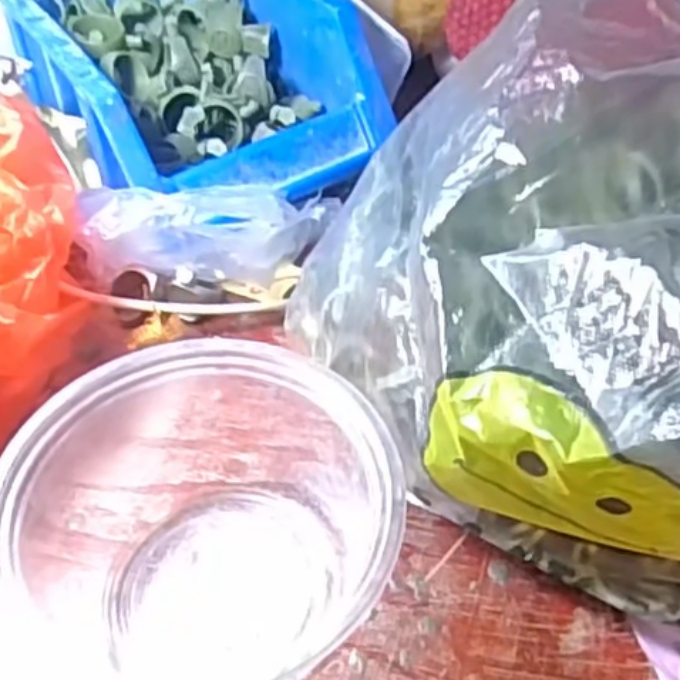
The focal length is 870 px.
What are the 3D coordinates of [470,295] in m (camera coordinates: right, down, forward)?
(0.037, -0.012, 0.248)

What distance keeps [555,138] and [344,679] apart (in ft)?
0.561

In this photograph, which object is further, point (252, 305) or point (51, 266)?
point (252, 305)

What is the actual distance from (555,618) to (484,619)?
2.2 cm

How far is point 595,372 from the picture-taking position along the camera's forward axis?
0.709ft

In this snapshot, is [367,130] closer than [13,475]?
No

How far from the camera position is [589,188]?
0.279 meters

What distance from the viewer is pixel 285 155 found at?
1.254 ft

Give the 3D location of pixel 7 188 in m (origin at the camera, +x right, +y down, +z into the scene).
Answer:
(-0.119, -0.054, 0.312)

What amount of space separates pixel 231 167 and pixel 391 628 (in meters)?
0.201

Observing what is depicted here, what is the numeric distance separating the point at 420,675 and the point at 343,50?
0.262 m

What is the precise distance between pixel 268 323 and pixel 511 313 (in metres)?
0.153

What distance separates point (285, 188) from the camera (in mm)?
378

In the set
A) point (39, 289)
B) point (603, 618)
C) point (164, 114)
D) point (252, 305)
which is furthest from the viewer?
point (164, 114)

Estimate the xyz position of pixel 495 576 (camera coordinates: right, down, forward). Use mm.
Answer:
(51, 78, 285)

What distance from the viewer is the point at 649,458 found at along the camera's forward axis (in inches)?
7.52

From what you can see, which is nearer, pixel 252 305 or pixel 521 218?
pixel 521 218

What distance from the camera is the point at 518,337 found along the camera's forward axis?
0.773 feet

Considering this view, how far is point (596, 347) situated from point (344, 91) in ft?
0.732

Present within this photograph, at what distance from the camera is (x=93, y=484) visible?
12.42 inches

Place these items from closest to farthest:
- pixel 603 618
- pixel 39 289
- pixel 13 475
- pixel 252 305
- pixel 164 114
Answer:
pixel 13 475 < pixel 603 618 < pixel 39 289 < pixel 252 305 < pixel 164 114

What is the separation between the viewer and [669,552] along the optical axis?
22.9 cm

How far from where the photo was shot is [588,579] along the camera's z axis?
0.262 metres
